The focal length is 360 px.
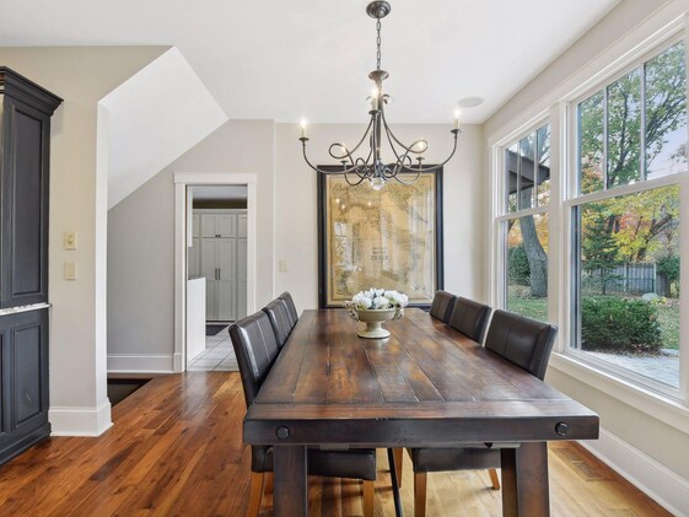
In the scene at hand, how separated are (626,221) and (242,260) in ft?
17.4

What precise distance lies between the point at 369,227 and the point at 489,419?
287 centimetres

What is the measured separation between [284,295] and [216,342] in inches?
109

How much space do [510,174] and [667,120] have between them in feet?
5.43

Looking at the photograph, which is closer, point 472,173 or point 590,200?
point 590,200

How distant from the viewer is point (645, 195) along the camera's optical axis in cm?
200

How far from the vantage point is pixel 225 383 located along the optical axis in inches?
134

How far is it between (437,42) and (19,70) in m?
2.84

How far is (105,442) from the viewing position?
7.62 ft

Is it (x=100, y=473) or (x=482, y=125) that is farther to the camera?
(x=482, y=125)

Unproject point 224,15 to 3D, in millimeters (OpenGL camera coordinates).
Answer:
(-705, 1420, -2113)

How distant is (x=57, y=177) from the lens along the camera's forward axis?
239 centimetres

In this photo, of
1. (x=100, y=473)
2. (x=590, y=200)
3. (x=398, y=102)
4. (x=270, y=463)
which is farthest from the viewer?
(x=398, y=102)

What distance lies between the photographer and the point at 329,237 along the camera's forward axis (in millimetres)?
3804

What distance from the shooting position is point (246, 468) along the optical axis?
205 cm

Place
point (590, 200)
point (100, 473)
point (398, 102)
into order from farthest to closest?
1. point (398, 102)
2. point (590, 200)
3. point (100, 473)

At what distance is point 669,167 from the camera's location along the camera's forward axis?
1845mm

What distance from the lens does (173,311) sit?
11.9 ft

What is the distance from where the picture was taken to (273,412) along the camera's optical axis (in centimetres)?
109

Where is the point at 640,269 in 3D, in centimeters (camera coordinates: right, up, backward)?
(162, -6, -204)

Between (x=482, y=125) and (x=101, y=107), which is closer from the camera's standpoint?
(x=101, y=107)

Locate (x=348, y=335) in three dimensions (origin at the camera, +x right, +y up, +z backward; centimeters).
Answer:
(2, -44, -206)

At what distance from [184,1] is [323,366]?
210cm
